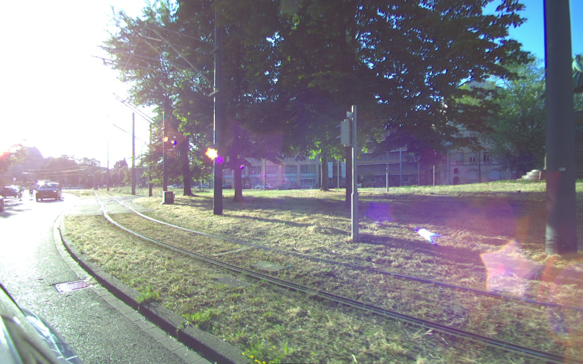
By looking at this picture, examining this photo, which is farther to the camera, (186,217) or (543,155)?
(543,155)

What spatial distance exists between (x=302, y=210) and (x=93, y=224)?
328 inches

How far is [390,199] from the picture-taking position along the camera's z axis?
630 inches

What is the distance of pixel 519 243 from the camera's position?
6072mm

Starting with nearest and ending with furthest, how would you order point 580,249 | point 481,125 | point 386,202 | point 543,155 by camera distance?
point 580,249, point 481,125, point 386,202, point 543,155

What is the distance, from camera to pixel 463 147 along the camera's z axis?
1081 cm

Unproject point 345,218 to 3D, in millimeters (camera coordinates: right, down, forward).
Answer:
(1864, 1152, 9625)

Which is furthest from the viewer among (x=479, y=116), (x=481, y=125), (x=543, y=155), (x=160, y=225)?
(x=543, y=155)

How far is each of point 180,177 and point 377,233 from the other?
850 inches

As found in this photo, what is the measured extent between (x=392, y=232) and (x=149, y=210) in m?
15.4

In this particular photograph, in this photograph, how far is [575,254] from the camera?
4967 mm

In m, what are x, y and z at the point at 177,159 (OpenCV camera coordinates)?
(-8.43, -1.58, 23.27)

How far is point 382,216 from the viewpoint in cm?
971

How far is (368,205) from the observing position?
555 inches

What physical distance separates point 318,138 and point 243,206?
5475mm

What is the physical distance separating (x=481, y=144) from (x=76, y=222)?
15.5 meters

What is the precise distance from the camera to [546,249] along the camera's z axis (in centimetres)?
562

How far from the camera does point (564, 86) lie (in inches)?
200

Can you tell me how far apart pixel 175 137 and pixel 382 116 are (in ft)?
61.3

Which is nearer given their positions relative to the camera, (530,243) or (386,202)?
(530,243)

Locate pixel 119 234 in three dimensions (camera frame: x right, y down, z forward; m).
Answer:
(-5.35, 1.65, 9.65)

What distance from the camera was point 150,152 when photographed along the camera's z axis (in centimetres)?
2664

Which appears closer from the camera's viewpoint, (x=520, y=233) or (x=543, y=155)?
(x=520, y=233)
